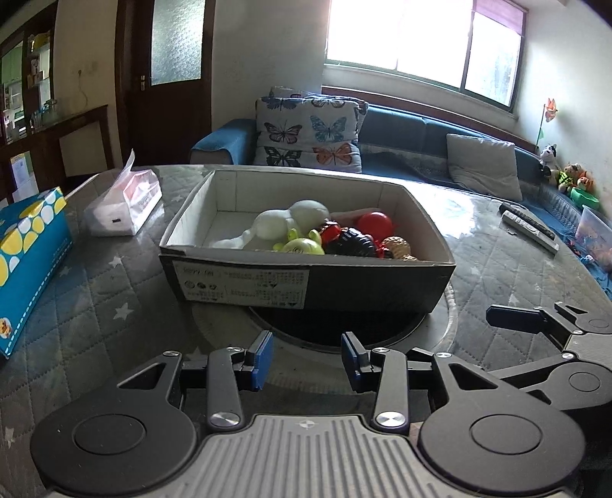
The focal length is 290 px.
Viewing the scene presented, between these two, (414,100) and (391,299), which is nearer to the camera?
(391,299)

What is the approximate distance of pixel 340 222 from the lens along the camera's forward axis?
0.362 meters

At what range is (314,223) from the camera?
33.2 cm

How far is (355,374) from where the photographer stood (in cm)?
10.3

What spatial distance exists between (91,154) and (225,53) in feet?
4.864

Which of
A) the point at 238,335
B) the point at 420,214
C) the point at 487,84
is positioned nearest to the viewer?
the point at 238,335

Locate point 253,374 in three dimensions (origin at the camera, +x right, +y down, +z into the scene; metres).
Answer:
(-0.020, 0.039, 0.098)

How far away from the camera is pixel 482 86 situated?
2.035 meters

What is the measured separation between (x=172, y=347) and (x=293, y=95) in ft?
5.636

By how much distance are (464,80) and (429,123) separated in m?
1.166

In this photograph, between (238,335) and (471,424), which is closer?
(471,424)

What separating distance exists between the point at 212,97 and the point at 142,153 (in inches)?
34.34

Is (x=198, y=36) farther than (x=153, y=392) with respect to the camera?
Yes

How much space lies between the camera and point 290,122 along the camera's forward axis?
4.772ft

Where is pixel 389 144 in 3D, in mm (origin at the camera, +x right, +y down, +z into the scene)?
(541, -833, 1724)

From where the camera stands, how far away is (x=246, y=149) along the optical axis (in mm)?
1385

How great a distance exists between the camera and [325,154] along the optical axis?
1.483 meters

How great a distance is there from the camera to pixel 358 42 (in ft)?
6.339

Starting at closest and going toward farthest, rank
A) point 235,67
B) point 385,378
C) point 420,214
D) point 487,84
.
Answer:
point 385,378 → point 420,214 → point 235,67 → point 487,84

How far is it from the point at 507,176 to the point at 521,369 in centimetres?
210.4

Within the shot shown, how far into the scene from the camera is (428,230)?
310 mm

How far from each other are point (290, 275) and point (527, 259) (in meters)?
0.444

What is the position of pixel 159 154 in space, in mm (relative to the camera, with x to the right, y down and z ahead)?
(-1260, -968, 2029)
